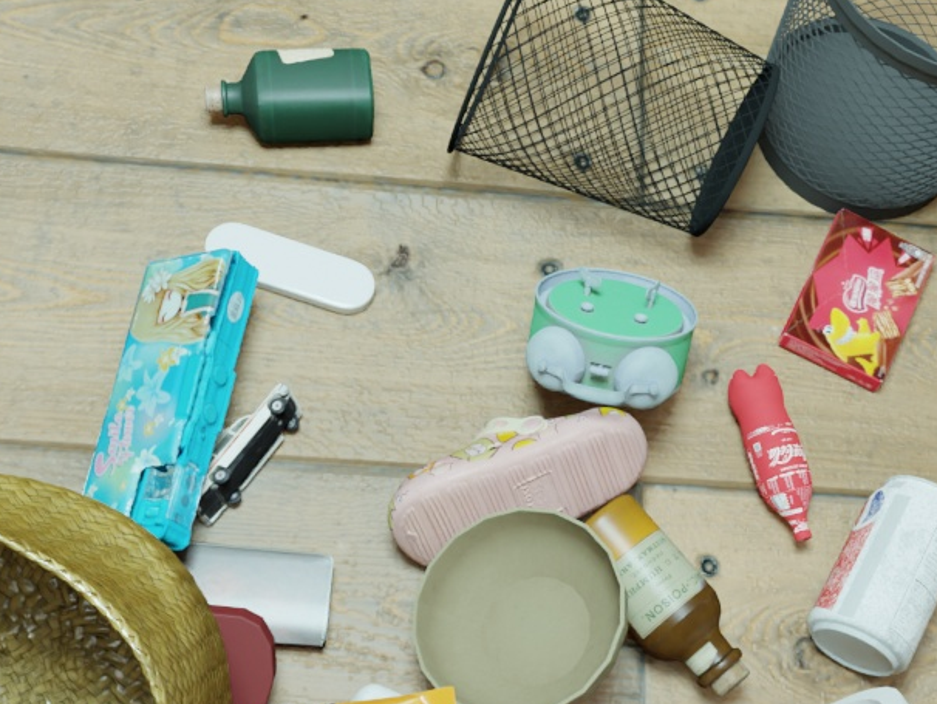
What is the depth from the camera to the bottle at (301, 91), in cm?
113.1
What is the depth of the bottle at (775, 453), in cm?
109.0
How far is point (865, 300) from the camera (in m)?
1.147
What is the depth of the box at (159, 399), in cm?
102.5
